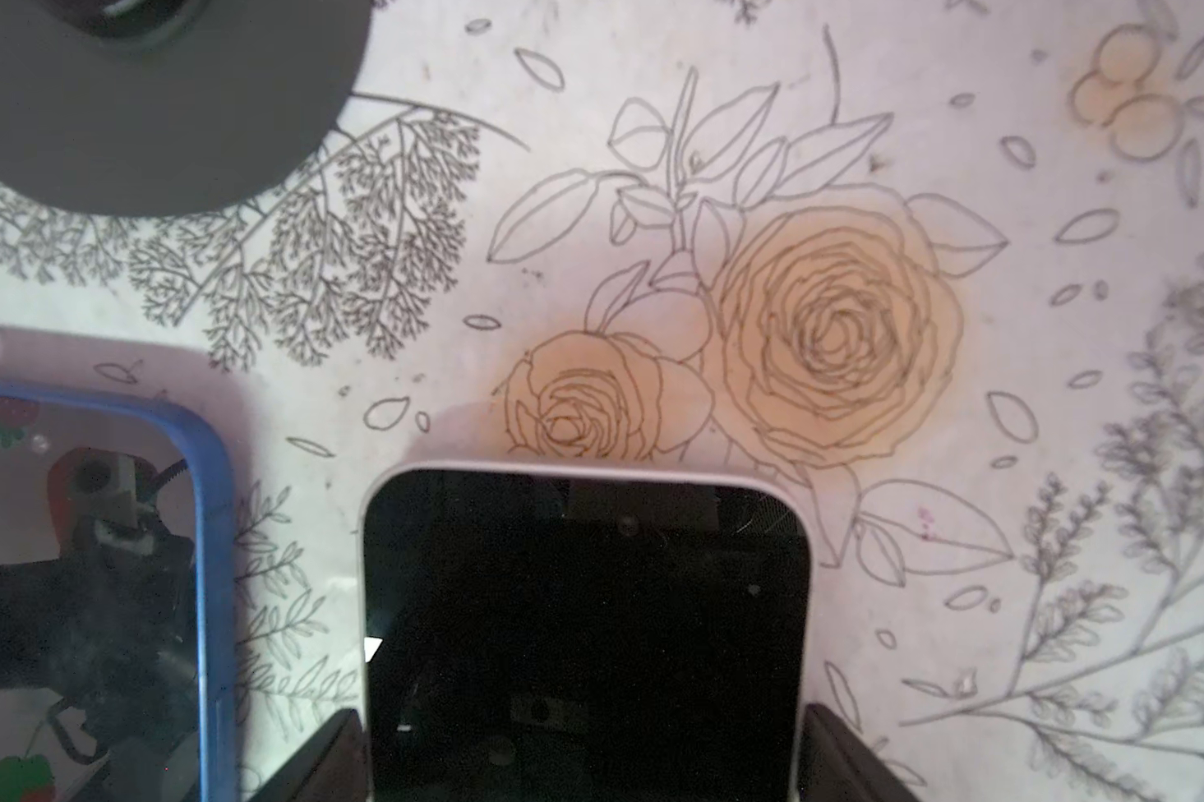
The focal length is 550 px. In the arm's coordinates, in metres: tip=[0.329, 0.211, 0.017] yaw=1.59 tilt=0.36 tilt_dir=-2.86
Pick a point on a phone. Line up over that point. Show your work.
Phone: pixel (586, 606)
Spot straight below the gripper: (574, 743)
Offset right in the picture ≈ 0.002 m
Offset up in the picture ≈ 0.025 m
Picture right, in the arm's axes = (cos(yaw), sin(yaw)) = (cos(1.59), sin(1.59)) = (-0.019, 1.000)
Picture up, in the arm's axes = (-sin(yaw), cos(yaw)) = (-1.000, -0.019)
Move = offset right · picture right + offset up · picture up = 0.002 · (-0.019, 1.000) + 0.025 · (-1.000, -0.019) = (-0.025, 0.002) m
Goal = tip + move = (0.329, 0.211) + (-0.025, 0.002) = (0.304, 0.213) m
Length of the move = √((-0.025)² + 0.002²) = 0.025 m
Lined up before moving (within 0.02 m)? 0.025 ≥ 0.02, so no
